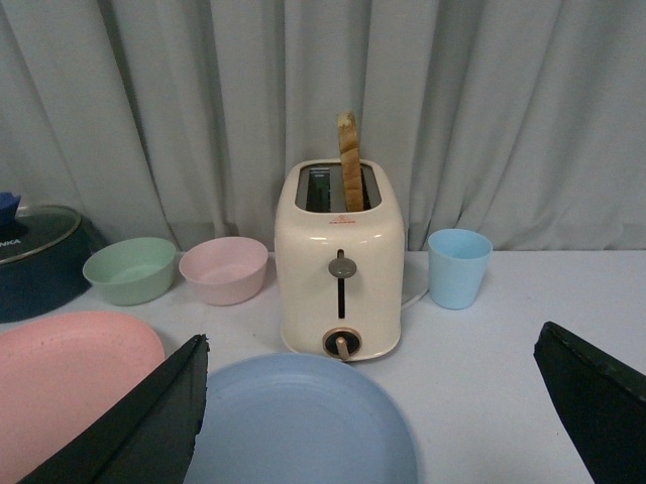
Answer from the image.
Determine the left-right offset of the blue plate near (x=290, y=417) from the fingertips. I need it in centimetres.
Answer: 3.9 left
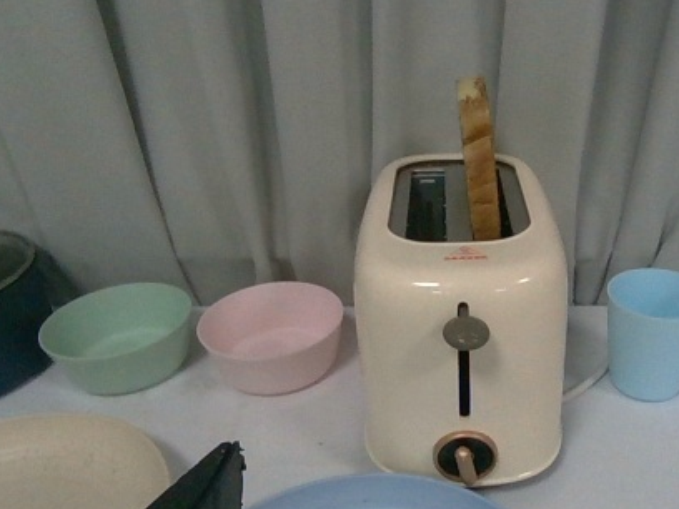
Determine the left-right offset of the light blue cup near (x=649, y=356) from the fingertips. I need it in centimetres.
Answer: 14.8 right
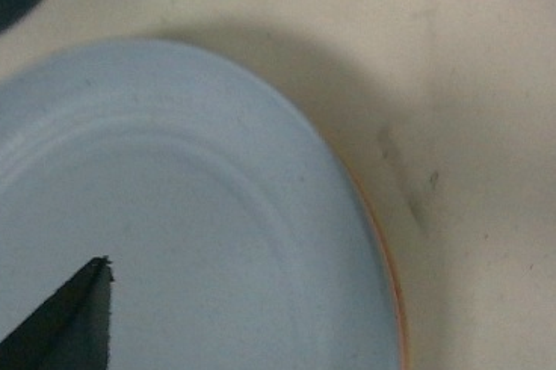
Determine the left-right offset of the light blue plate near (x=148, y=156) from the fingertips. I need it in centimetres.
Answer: 5.9 left
